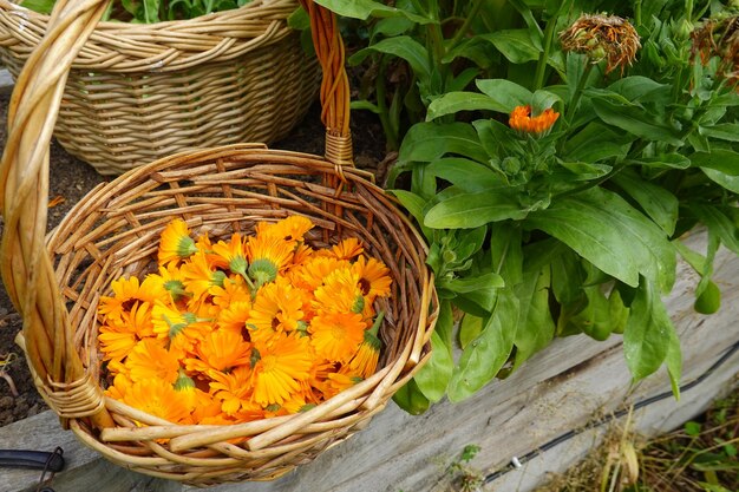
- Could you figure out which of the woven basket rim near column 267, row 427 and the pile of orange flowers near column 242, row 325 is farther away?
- Looking at the woven basket rim near column 267, row 427 and the pile of orange flowers near column 242, row 325, the one further back is the pile of orange flowers.
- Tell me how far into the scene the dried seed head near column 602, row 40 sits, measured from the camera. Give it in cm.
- Looking through the camera, the dried seed head near column 602, row 40 is about 73.6 cm away.
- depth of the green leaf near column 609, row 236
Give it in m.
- The depth of the green leaf near column 609, row 236 is 0.847 m.
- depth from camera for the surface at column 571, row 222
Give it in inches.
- The z-distance from the camera to the surface at column 571, row 222 is 33.7 in.
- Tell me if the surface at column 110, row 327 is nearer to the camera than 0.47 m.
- no
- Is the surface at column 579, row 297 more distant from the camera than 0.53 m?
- yes
